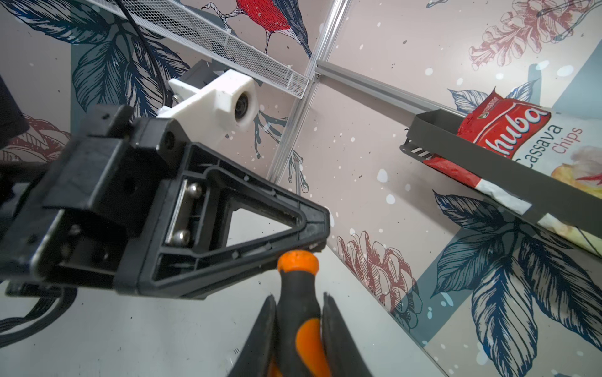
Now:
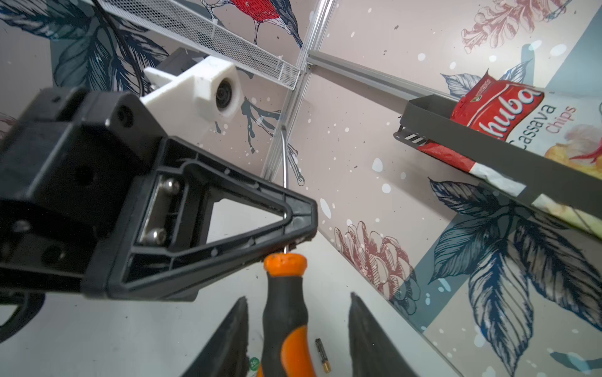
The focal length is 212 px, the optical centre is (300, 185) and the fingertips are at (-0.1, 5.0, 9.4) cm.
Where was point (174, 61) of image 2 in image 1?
[196, 73]
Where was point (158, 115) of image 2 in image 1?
[184, 125]
